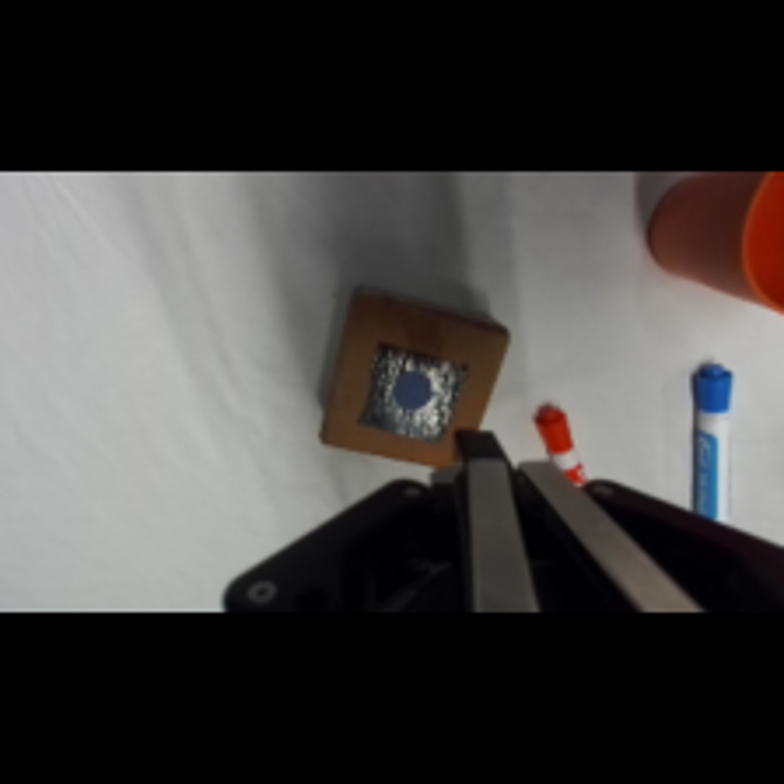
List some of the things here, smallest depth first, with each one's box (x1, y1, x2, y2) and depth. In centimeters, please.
orange cup: [648, 172, 784, 312], 18.6 cm
brown wooden block: [322, 290, 511, 469], 21.9 cm
blue marker: [693, 364, 735, 525], 27.0 cm
red marker: [536, 406, 588, 486], 27.4 cm

